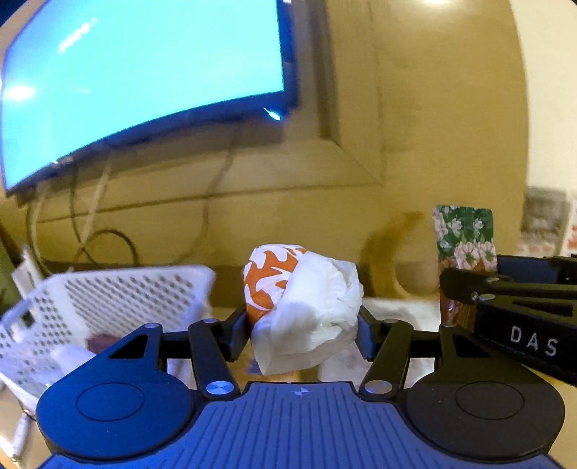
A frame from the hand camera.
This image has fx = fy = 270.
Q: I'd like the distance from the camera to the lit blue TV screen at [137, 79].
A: 29.4 centimetres
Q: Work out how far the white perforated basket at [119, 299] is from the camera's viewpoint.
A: 30.9 centimetres
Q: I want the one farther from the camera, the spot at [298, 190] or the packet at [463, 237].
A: the spot at [298, 190]
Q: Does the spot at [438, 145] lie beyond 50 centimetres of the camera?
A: no
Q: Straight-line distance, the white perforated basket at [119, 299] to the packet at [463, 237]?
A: 39.6 centimetres
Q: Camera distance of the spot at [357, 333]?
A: 13.0 centimetres
